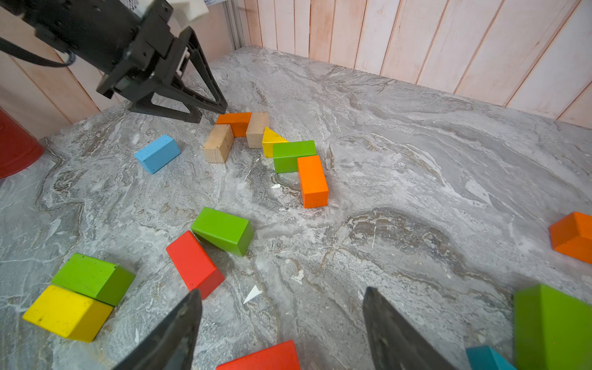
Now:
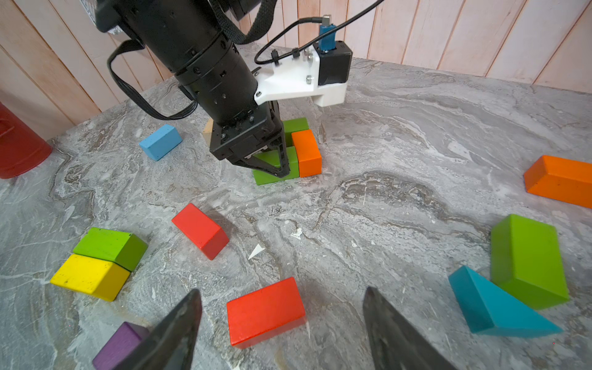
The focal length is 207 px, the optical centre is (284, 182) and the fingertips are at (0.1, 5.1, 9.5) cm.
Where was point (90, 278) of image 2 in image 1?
[66, 319]
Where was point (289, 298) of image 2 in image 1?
[288, 369]
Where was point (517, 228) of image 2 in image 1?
[548, 301]
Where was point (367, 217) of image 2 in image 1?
[376, 263]
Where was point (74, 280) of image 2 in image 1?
[48, 319]
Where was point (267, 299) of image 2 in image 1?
[262, 366]
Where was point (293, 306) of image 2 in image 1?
out of view
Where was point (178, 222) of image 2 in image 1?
[171, 253]
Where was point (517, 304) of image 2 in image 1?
out of view
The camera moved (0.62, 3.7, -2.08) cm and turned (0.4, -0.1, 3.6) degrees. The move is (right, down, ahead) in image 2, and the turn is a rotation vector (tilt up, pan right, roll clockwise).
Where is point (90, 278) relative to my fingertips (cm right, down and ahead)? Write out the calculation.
In image 1: (66, 319)
Lens distortion: small
Corrected for the turn = (66, 319) rotated by (-0.4, 0.1, -3.6) degrees = (75, 334)
Shift in y = 334 - 278 = 56 px
Pixels from centre = 334 - 182 = 152 px
Depth = (focal length * move down - pixels from centre * move ahead) / shift = (207 * 3.7 - 152 * (-2.08)) / 56 = (765.9 - (-316.16)) / 56 = 1082.06 / 56 = 19.3 cm
Right of the camera: about -18.1 cm
Down from the camera: about 8.4 cm
Offset = (right, down, depth) - fingertips = (-18.1, 8.4, 19.3) - (0.1, 5.1, 9.5) = (-18.2, 3.3, 9.8) cm
Between the fingers? no
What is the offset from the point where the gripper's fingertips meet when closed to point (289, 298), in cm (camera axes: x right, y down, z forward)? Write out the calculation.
In image 1: (288, 369)
Lens distortion: small
Corrected for the turn = (288, 369) rotated by (-0.4, 0.1, -3.6) degrees = (300, 371)
Shift in y = 371 - 298 = 73 px
Pixels from centre = 371 - 182 = 189 px
Depth = (focal length * move down - pixels from centre * move ahead) / shift = (207 * 3.7 - 189 * (-2.08)) / 73 = (765.9 - (-393.12)) / 73 = 1159.02 / 73 = 15.9 cm
Right of the camera: about 0.5 cm
Down from the camera: about 8.3 cm
Offset = (right, down, depth) - fingertips = (0.5, 8.3, 15.9) - (0.1, 5.1, 9.5) = (0.4, 3.2, 6.4) cm
Between the fingers? no
